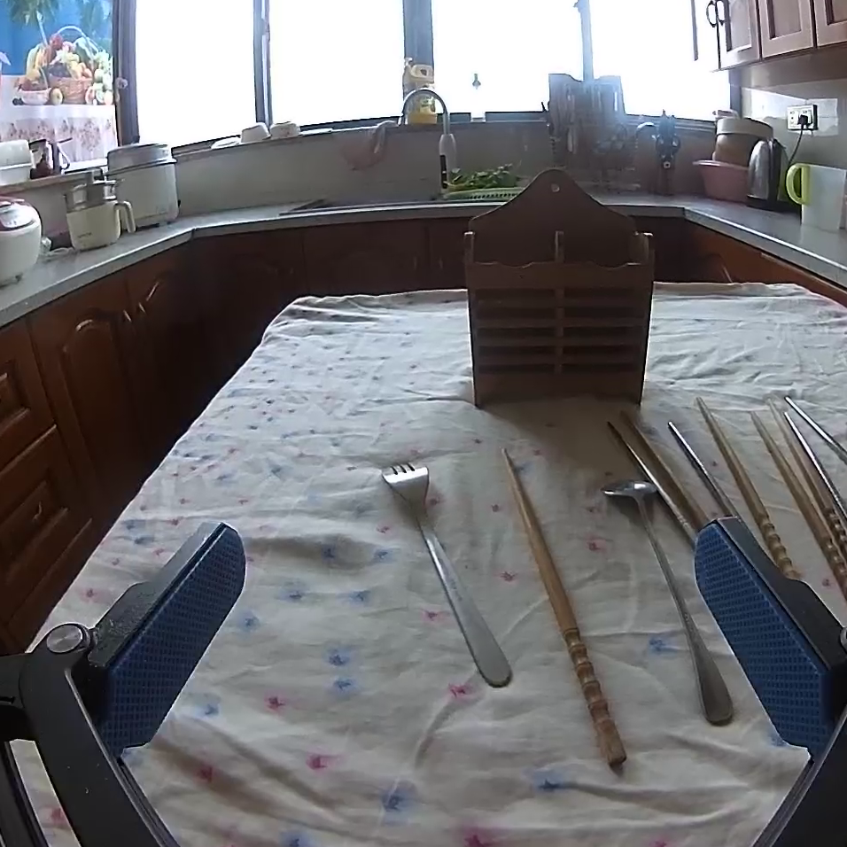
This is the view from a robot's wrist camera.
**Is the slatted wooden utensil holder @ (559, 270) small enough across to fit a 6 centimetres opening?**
no

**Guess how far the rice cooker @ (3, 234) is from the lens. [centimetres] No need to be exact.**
85

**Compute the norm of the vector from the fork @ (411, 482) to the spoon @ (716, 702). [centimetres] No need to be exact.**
21

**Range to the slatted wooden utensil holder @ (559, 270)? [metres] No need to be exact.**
0.41

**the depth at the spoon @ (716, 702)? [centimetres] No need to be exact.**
18

